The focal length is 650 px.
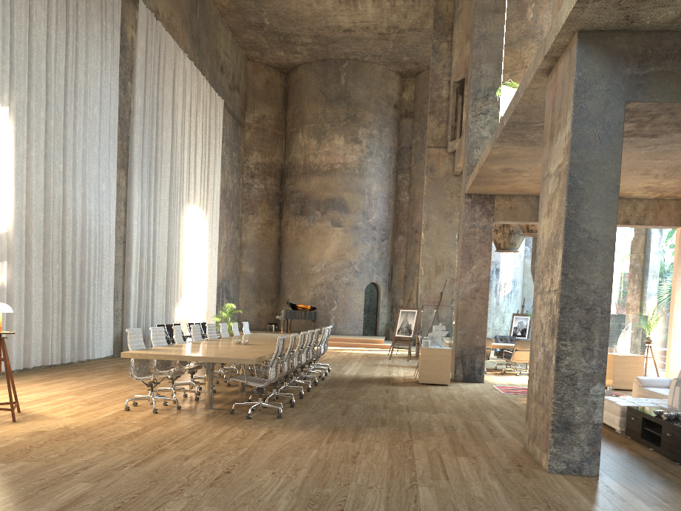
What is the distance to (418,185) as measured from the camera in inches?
1116

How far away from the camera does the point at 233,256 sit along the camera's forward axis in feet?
87.4

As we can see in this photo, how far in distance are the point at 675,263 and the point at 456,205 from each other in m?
8.13

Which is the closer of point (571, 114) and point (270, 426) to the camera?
point (571, 114)

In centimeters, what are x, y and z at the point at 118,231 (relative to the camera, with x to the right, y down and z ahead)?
(-531, -55, 1578)

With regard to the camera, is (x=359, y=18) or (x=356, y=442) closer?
(x=356, y=442)

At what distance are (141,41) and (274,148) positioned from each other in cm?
1241

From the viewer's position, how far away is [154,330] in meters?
8.95

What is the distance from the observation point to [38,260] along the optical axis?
11.9 metres

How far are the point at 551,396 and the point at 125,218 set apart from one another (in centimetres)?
1286

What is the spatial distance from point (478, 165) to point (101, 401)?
7.17 m

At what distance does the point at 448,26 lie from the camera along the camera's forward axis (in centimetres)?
2112

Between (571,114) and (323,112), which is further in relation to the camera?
(323,112)

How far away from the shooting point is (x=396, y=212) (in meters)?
29.2

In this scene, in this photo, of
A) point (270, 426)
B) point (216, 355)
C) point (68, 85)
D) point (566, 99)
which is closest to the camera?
point (566, 99)

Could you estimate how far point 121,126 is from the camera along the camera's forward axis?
16.0 meters

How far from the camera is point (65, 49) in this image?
43.3ft

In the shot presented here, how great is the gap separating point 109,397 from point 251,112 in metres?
21.0

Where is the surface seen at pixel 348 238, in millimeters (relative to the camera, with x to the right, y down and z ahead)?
(336, -677, 27334)

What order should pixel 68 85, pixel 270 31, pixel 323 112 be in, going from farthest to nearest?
pixel 323 112
pixel 270 31
pixel 68 85

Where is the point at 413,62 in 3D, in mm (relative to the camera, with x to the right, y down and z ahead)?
(2973, -7743, 27936)

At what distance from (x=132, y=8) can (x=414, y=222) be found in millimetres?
14940

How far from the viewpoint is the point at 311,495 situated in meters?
4.57
